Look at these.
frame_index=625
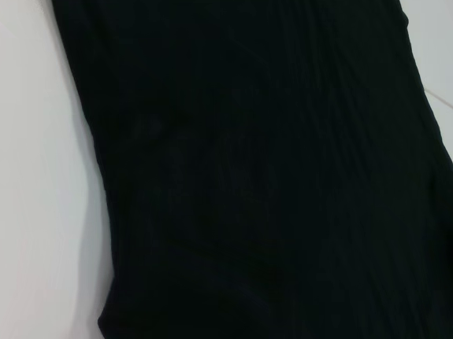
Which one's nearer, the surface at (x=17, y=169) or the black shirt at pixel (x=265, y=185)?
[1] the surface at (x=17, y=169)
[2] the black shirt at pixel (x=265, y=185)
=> [1]
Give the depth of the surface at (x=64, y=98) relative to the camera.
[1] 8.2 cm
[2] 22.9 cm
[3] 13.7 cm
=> [2]
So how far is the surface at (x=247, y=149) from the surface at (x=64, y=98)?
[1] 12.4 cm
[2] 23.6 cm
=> [1]
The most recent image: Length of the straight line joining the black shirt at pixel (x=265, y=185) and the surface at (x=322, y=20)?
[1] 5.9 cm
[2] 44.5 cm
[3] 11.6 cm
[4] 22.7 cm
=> [4]
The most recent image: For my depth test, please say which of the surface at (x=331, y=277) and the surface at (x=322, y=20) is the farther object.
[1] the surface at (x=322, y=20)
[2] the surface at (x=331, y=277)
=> [1]
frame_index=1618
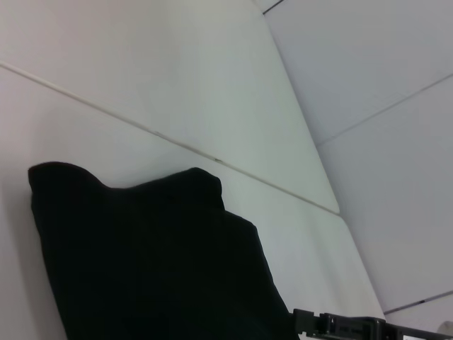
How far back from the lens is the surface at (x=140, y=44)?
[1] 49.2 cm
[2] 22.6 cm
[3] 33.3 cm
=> [1]
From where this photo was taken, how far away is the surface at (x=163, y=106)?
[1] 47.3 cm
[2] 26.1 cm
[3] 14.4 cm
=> [1]
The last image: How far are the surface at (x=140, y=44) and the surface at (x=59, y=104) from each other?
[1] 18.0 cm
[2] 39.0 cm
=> [1]
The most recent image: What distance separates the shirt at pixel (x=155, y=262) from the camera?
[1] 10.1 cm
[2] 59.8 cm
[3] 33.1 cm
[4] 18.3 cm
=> [3]
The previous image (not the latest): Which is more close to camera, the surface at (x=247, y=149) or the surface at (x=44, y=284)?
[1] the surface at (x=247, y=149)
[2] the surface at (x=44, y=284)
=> [2]
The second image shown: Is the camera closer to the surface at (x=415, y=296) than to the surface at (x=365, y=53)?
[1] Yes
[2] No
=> [1]
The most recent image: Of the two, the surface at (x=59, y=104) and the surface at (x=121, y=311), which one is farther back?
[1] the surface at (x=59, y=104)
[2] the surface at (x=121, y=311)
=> [1]
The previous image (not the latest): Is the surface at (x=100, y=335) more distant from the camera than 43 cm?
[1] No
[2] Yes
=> [1]
